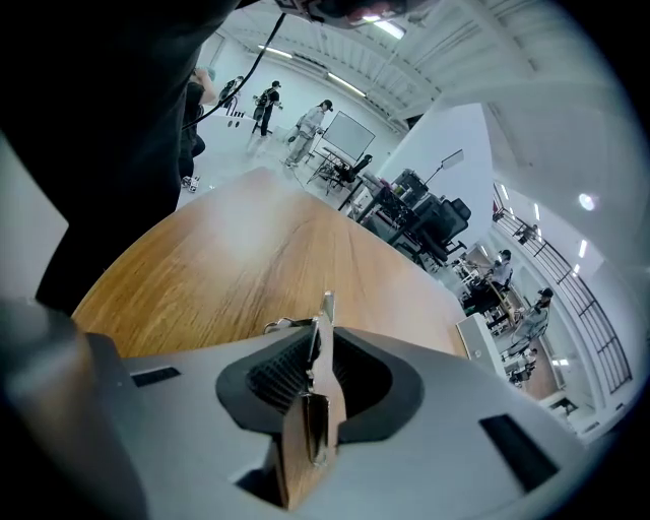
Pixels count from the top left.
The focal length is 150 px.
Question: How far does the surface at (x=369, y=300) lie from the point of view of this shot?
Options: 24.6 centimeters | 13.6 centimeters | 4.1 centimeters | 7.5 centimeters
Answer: 24.6 centimeters

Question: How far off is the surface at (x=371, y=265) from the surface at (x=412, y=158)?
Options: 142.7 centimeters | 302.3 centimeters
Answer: 302.3 centimeters

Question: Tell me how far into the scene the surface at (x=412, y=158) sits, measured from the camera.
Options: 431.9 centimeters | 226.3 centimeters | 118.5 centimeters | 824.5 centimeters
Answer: 226.3 centimeters

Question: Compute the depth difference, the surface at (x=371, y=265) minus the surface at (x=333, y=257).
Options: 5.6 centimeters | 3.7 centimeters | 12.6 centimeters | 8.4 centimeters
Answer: 5.6 centimeters

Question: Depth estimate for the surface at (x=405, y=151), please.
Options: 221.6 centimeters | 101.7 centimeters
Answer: 221.6 centimeters

